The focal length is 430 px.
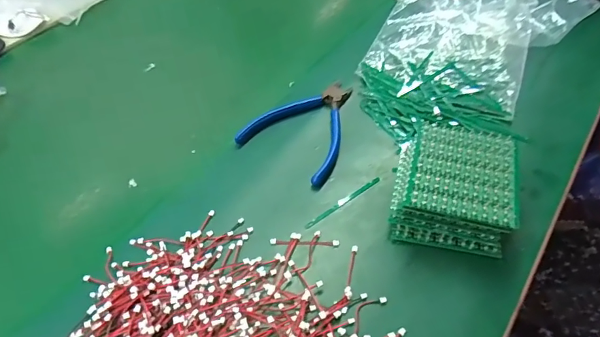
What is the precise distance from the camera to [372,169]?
0.42 meters

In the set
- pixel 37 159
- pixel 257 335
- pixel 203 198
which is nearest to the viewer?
pixel 257 335

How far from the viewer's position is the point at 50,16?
656 millimetres

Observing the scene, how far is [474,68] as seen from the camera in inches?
19.69

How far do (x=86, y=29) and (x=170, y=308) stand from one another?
50.5cm

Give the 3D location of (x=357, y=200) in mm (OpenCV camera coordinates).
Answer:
(54, 30, 401)

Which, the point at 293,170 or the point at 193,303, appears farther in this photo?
the point at 293,170

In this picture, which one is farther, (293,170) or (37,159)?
(37,159)

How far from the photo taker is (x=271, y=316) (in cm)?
32.2

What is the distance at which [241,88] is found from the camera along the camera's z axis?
524 millimetres

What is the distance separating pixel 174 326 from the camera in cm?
31.4

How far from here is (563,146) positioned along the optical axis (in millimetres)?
418

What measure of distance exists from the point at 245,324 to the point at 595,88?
453mm

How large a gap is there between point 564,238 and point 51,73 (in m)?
0.90

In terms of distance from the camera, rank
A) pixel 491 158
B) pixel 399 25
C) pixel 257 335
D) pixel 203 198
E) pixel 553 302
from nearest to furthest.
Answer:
1. pixel 257 335
2. pixel 491 158
3. pixel 203 198
4. pixel 399 25
5. pixel 553 302

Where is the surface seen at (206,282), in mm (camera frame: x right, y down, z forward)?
(-74, 91, 342)

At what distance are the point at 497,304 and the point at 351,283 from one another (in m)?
0.11

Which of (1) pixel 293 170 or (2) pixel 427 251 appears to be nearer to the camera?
(2) pixel 427 251

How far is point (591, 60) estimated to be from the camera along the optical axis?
528 mm

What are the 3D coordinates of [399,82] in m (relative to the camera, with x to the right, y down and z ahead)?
(0.114, -0.098, 0.492)

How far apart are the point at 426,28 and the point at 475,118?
149mm

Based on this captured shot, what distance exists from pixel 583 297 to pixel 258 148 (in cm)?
65.1

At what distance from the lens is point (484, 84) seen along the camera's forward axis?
0.49 meters
